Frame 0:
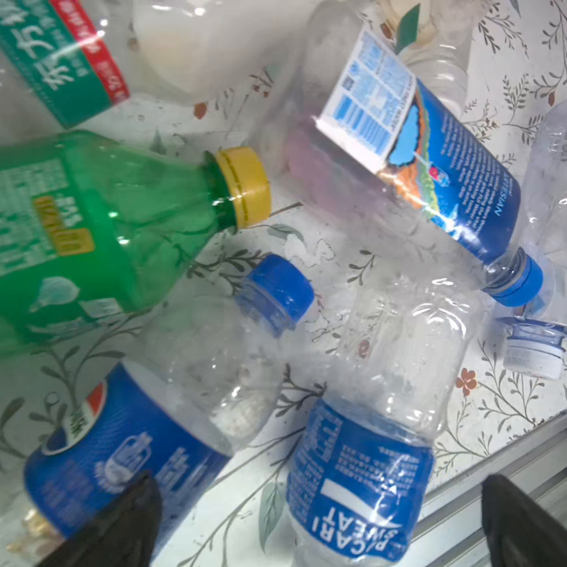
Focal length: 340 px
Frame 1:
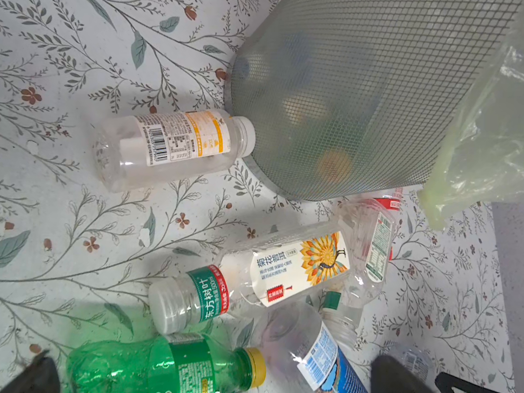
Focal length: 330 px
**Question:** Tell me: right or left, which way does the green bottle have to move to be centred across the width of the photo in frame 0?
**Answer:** right

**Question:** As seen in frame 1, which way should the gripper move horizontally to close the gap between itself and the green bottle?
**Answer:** left

